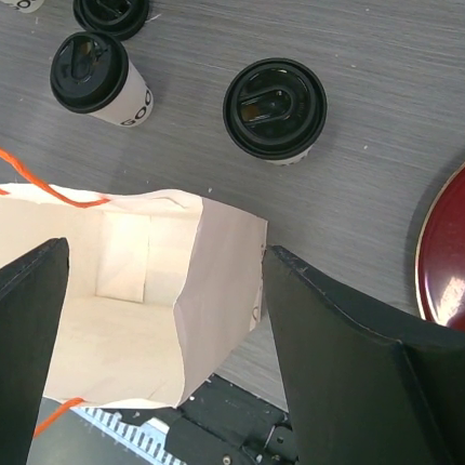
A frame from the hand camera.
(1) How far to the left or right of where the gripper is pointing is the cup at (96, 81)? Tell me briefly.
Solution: About 0.073 metres to the left, I think.
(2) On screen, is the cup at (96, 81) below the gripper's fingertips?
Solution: No.
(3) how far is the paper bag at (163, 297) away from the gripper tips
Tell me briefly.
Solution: It measures 0.366 metres.
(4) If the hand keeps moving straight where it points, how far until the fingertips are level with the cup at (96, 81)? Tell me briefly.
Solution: 0.285 metres from the fingertips.
